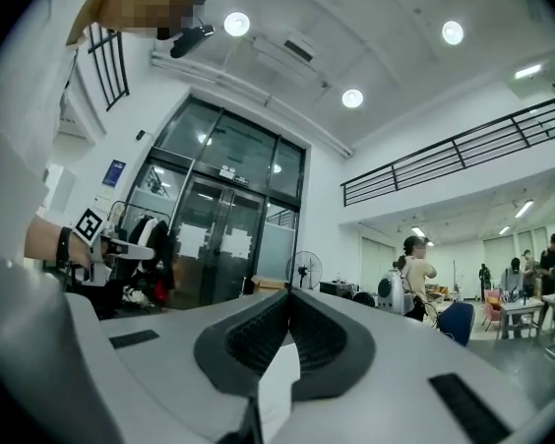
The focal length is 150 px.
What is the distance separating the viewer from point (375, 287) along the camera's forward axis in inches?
186.86

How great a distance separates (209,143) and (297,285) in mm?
3892

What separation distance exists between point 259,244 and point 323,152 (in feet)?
11.67

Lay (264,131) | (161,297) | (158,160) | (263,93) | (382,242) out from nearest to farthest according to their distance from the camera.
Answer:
(161,297) → (158,160) → (263,93) → (264,131) → (382,242)

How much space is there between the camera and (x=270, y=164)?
12.503ft

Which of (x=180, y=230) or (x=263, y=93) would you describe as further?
(x=263, y=93)

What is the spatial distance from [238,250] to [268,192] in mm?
1473

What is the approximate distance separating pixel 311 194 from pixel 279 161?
1.30 metres

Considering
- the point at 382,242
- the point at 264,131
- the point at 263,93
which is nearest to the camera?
the point at 263,93

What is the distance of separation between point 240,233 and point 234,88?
3.69m

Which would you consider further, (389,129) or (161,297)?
(389,129)

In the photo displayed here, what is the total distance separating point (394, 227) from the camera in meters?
4.48

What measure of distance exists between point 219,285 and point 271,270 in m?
1.12

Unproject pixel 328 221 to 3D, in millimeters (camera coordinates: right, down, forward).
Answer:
(1377, -20, 3889)

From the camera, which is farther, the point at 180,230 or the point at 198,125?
the point at 198,125

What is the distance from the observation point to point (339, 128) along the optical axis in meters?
4.48

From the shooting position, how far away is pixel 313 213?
12.081ft

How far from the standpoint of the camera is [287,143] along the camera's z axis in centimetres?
422.8

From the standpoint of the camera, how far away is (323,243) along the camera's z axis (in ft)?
11.95

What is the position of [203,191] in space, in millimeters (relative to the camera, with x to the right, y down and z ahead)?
(-1503, -603, 2822)

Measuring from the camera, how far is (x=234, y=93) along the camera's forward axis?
3.15 m

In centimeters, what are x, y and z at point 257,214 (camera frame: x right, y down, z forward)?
(-45.1, -17.2, 329.7)

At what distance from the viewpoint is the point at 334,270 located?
3.66m
